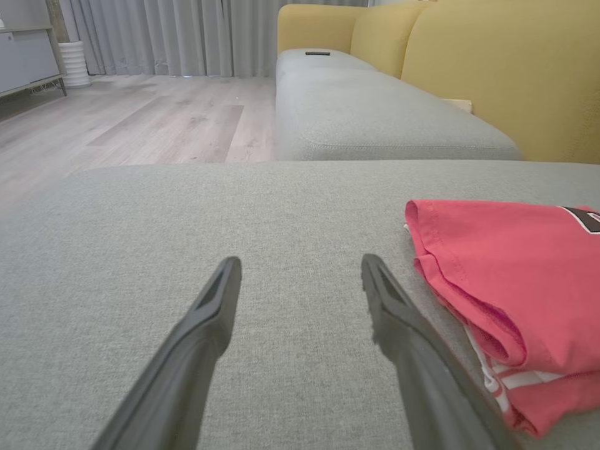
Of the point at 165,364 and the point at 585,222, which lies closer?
the point at 165,364

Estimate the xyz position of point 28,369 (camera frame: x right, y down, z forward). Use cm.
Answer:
(-17.0, 9.0, 17.9)

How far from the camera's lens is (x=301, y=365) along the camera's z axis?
0.615 feet

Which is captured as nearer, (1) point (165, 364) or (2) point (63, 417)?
(1) point (165, 364)

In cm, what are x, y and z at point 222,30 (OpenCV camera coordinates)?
(-81.6, -206.1, 326.8)

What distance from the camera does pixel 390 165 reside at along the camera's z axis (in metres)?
0.461

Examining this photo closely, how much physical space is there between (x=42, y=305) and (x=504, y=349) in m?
0.313

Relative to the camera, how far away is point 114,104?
2269mm

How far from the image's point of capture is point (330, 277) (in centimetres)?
24.5

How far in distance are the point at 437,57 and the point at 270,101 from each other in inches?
60.75

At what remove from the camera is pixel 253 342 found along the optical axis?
0.653 feet

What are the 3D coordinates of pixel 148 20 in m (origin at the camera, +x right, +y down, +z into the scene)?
(-1.568, -2.124, 3.167)

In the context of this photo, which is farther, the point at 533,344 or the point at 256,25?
the point at 256,25

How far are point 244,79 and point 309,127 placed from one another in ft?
9.857

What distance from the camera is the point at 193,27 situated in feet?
10.603

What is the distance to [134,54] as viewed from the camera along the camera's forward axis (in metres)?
3.320

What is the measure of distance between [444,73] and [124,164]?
138.2 cm

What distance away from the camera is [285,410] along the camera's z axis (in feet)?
0.550

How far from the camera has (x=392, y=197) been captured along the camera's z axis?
0.352 metres

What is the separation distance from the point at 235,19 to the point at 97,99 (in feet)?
5.632

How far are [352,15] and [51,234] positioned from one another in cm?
285.9

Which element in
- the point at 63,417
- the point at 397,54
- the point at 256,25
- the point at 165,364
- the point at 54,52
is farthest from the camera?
the point at 256,25

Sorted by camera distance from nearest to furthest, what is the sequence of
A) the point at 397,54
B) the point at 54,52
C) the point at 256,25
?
the point at 397,54 < the point at 54,52 < the point at 256,25
